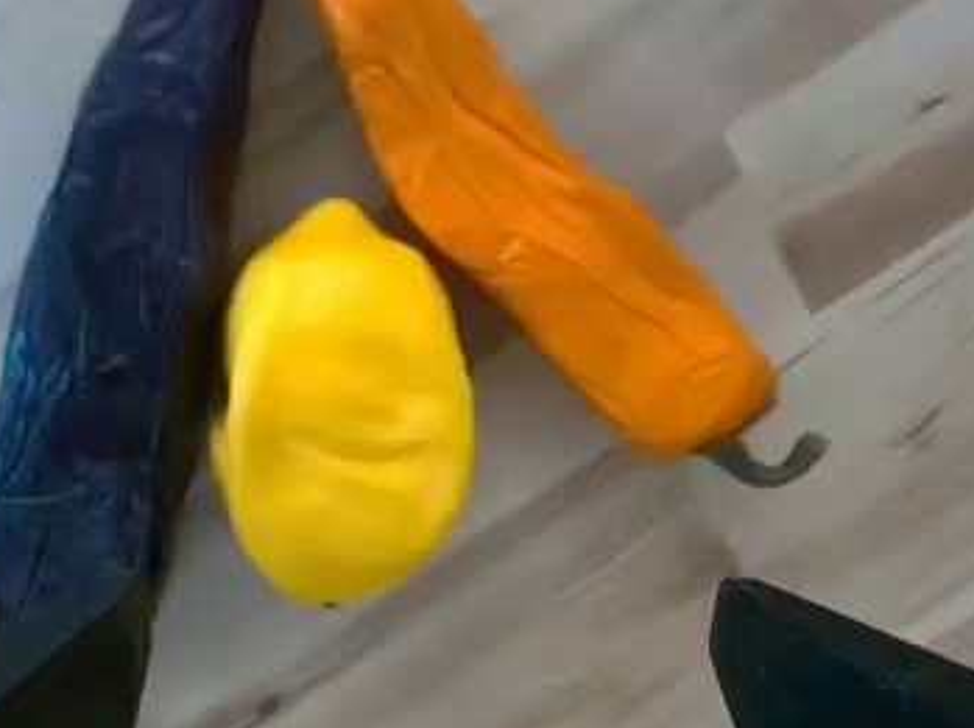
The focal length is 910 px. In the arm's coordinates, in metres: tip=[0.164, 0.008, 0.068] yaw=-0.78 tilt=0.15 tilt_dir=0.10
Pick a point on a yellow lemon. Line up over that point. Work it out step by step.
Yellow lemon: at (341, 436)
Where the gripper would land: (407, 519)
Error right in the picture ≈ -0.011 m
Error up in the picture ≈ 0.013 m
Picture right, in the arm's axes = (cos(yaw), sin(yaw)) = (cos(-0.78), sin(-0.78)) = (0.711, -0.703)
Picture up, in the arm's axes = (-sin(yaw), cos(yaw)) = (0.703, 0.711)
Move = error right × picture right + error up × picture up = -0.011 × (0.711, -0.703) + 0.013 × (0.703, 0.711) = (0.001, 0.017) m
Target = tip + move = (0.164, 0.008) + (0.001, 0.017) = (0.165, 0.025) m
Length of the move = √(0.001² + 0.017²) = 0.017 m
Lined up before the move (within 0.02 m)? 0.017 < 0.02, so yes
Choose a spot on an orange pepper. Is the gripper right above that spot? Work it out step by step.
Orange pepper: at (545, 218)
Where the gripper would land: (407, 519)
Error right in the picture ≈ 0.026 m
Error up in the picture ≈ 0.049 m
Picture right, in the arm's axes = (cos(yaw), sin(yaw)) = (cos(-0.78), sin(-0.78)) = (0.711, -0.703)
Picture up, in the arm's axes = (-sin(yaw), cos(yaw)) = (0.703, 0.711)
Move = error right × picture right + error up × picture up = 0.026 × (0.711, -0.703) + 0.049 × (0.703, 0.711) = (0.053, 0.017) m
Target = tip + move = (0.164, 0.008) + (0.053, 0.017) = (0.217, 0.025) m
Length of the move = √(0.053² + 0.017²) = 0.056 m
Lined up (within 0.02 m)? 0.056 ≥ 0.02, so no
